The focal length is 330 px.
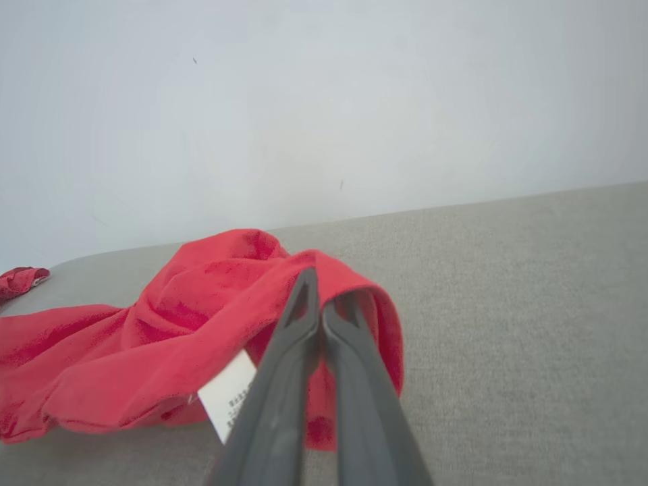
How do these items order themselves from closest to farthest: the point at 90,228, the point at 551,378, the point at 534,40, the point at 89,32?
the point at 551,378
the point at 534,40
the point at 89,32
the point at 90,228

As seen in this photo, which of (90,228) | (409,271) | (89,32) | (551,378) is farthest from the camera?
(90,228)

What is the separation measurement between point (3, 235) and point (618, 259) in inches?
49.88

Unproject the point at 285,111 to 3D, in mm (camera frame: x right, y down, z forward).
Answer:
(-62, -216, 566)

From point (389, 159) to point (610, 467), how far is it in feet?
1.60

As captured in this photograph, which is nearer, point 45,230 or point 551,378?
point 551,378

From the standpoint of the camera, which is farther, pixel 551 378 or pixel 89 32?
pixel 89 32

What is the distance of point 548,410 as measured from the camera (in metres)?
0.16

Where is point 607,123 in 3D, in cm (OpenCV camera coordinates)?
(40.1, -17.1, 45.4)

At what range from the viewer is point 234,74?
0.56 m

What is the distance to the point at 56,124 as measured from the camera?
691 millimetres

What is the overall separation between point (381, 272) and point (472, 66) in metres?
0.36

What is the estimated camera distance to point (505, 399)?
171 mm

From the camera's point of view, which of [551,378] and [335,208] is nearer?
[551,378]

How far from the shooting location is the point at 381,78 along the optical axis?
19.97 inches

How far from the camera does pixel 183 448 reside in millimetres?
199

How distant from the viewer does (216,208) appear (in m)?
0.69

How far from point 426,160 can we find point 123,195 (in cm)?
62.9

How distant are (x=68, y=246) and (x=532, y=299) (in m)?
1.01

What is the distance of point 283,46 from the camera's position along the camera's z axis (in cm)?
52.1

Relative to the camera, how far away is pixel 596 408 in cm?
15.4

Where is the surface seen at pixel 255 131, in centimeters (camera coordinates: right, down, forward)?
(-11.6, -19.3, 59.4)
